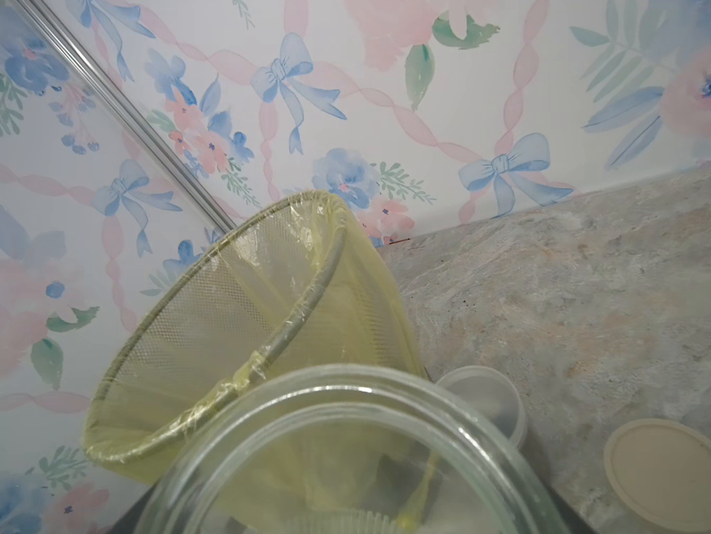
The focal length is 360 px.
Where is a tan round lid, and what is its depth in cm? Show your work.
Location: (673, 477)
Opposite edges: (649, 520), (694, 430)
Size in the image = √((694 - 649)² + (520 - 430)²) = 101 px
True size ≈ 7.5 cm
Depth = focal length × true size / size in the image = 360 × 7.5 / 101 = 26.7 cm
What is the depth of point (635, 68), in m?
0.45
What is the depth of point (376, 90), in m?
0.59
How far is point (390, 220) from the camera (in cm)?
76.0
